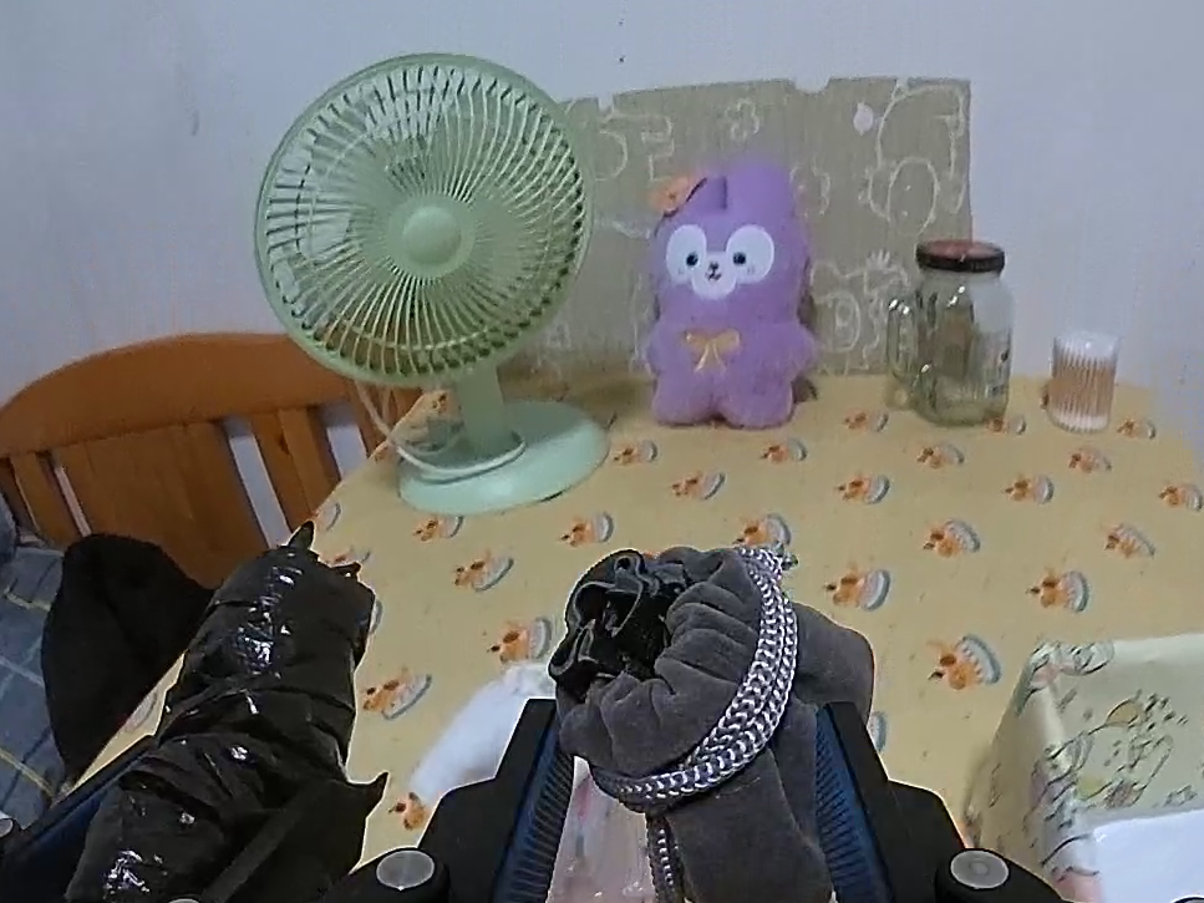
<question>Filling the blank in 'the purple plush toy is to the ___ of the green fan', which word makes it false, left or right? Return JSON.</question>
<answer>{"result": "left"}</answer>
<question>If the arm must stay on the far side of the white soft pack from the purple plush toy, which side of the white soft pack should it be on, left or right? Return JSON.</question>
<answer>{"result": "left"}</answer>
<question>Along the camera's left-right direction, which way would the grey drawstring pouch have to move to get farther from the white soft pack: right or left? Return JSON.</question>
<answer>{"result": "right"}</answer>
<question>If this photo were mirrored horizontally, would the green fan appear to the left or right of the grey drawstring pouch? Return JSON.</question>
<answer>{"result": "right"}</answer>
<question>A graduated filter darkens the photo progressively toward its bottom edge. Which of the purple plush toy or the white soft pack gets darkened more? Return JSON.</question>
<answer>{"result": "the white soft pack"}</answer>
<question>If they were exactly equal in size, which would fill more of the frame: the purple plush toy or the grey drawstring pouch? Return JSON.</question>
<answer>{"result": "the grey drawstring pouch"}</answer>
